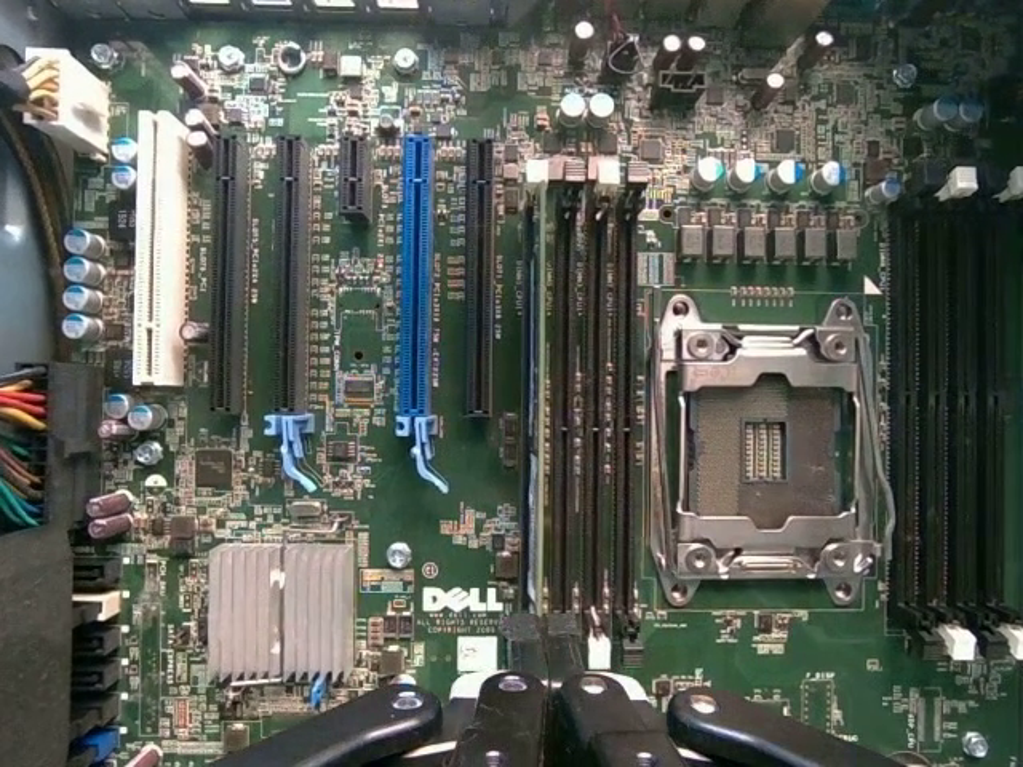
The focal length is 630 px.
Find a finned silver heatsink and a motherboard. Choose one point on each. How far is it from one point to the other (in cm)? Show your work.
Finned silver heatsink: at (282, 600), depth ≈ 20.2 cm
Motherboard: at (595, 323), depth ≈ 21.1 cm
Difference in the image plane ≈ 13.6 cm
Depth difference = 21.1 - 20.2 = 0.9 cm
Total distance = sqrt(difference in the image plane^2 + depth difference^2) = sqrt(13.6^2 + 0.9^2) = 13.6 cm
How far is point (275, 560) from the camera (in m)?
0.202
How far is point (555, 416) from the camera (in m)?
0.210
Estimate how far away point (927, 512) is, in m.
0.210
